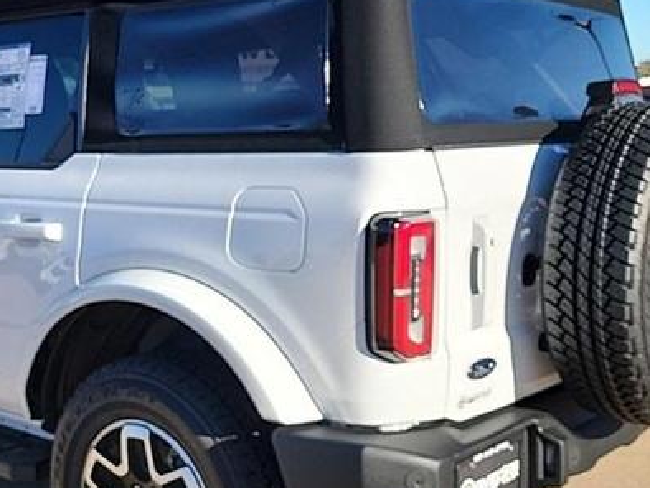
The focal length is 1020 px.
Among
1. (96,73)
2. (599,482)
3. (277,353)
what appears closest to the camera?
(277,353)

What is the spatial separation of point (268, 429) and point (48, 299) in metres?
0.81

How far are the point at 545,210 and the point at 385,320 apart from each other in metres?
0.68

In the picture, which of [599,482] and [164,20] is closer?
[164,20]

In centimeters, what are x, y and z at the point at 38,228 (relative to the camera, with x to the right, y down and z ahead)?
(-85, -5, 296)

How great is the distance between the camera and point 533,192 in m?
2.77

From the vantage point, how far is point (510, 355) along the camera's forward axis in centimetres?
272

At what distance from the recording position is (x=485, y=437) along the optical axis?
2.57 m

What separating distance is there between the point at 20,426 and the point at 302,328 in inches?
52.4

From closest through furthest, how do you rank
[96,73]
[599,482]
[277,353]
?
[277,353] < [96,73] < [599,482]

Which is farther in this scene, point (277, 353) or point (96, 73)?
point (96, 73)

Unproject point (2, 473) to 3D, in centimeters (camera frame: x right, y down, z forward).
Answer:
(-100, 71, 306)

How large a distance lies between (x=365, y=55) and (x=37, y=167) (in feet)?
3.89

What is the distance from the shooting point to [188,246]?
2642 millimetres

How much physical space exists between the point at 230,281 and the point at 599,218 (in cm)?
92

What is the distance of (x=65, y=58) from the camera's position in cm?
313

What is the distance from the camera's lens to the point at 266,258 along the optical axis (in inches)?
98.5

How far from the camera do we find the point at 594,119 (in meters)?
2.83

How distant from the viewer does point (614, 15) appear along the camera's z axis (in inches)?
148

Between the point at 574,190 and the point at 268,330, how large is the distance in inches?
33.5

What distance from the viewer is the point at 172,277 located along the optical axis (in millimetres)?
2667

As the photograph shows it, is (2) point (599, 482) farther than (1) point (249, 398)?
Yes

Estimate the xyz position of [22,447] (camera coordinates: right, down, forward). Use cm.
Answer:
(-98, 66, 321)
